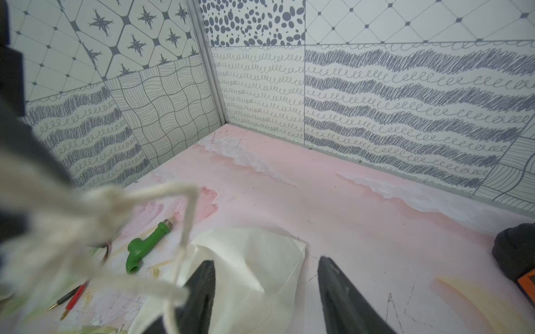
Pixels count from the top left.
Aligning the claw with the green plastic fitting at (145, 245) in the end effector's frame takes 24.3 cm to the left and 21.9 cm down.
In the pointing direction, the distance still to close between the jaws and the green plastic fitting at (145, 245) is 20.3 cm.
